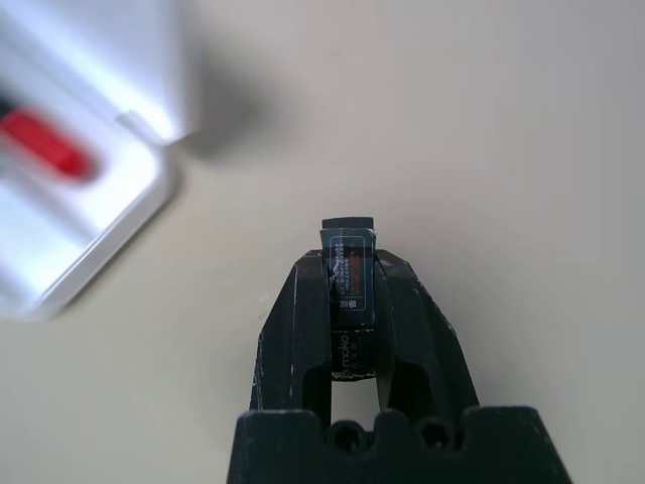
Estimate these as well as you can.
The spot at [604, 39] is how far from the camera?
20.9 cm
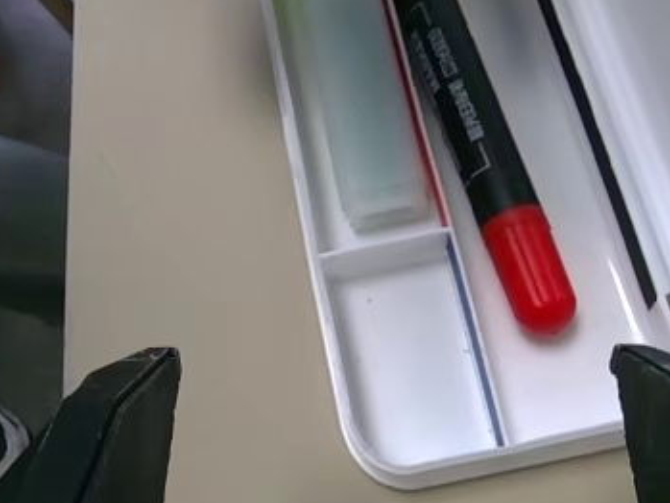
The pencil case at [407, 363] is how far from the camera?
20.0 cm
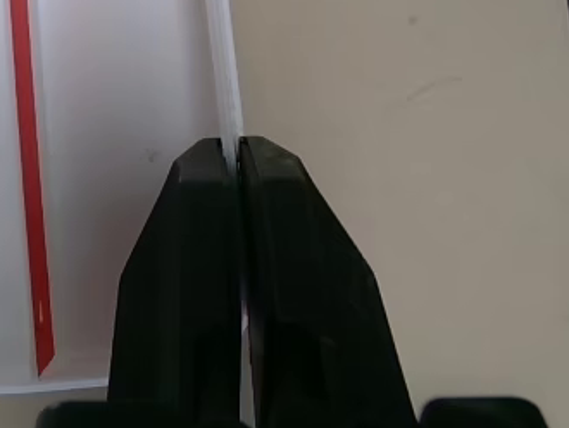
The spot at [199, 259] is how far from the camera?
8.6 cm
